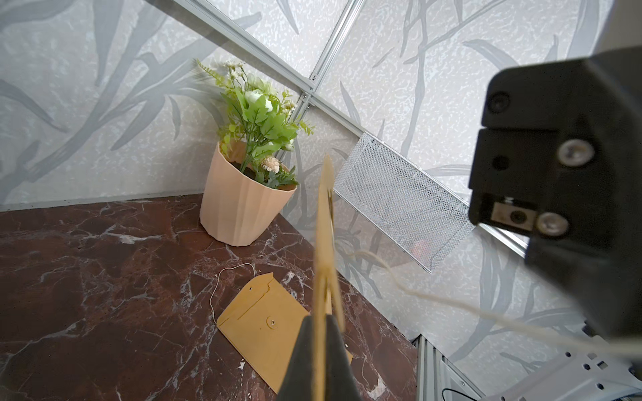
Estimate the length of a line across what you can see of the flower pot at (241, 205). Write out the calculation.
Real size ~ 16.9 cm
Edge pixels: (208, 172), (268, 224)
Size in pixels = sqrt((268 - 208)**2 + (224 - 172)**2) = 79 px
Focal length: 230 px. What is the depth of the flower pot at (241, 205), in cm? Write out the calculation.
Distance = focal length * real size / size in pixels = 230 * 16.9 / 79 = 49.2 cm
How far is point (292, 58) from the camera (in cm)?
65.1
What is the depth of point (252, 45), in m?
0.496
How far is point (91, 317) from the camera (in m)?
0.300
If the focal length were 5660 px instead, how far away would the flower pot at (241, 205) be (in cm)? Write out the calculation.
Distance = focal length * real size / size in pixels = 5660 * 16.9 / 79 = 1210.8 cm
